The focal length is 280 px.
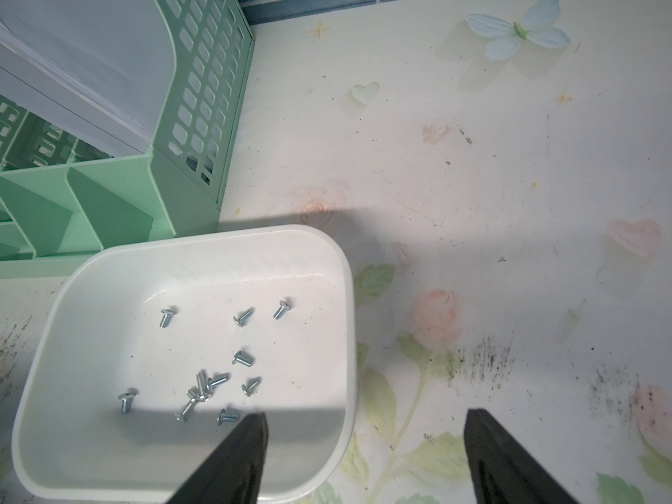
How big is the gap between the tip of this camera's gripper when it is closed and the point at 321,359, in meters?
0.154

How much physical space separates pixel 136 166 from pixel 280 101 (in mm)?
186

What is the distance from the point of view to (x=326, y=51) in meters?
0.388

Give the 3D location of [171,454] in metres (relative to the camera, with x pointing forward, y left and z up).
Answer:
(0.246, 0.138, -0.160)

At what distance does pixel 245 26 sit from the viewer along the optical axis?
1.339ft

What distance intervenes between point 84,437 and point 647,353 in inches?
17.77

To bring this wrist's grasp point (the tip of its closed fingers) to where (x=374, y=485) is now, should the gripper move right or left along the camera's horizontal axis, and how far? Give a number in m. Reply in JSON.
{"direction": "right", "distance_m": 0.021}

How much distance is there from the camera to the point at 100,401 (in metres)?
0.273

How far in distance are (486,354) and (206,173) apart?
31.2 cm

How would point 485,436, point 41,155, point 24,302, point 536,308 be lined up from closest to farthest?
point 485,436
point 536,308
point 41,155
point 24,302

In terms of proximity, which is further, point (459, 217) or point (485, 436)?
point (459, 217)

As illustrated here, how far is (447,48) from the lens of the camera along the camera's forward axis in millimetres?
341

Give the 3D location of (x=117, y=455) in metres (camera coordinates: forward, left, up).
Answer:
(0.256, 0.189, -0.165)

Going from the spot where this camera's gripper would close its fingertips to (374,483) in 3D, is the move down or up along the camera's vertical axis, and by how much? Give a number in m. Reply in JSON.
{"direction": "down", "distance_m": 0.106}

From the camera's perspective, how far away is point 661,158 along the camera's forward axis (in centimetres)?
23.7

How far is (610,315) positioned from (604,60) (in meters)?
0.261

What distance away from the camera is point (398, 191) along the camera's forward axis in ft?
0.939

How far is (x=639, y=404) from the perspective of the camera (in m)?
0.182

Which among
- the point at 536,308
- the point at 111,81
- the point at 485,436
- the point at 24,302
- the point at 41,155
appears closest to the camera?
the point at 485,436

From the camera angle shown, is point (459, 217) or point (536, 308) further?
point (459, 217)

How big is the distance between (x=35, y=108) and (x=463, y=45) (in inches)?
16.50

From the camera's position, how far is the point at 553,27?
1.038 feet

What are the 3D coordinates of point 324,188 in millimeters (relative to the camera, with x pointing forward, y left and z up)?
(308, 10, 63)

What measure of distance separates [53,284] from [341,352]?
13.86 inches

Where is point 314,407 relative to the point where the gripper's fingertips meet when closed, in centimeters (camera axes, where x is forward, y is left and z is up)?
(13.7, 2.4, -6.5)

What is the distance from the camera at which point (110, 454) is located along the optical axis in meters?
0.256

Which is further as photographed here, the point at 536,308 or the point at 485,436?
the point at 536,308
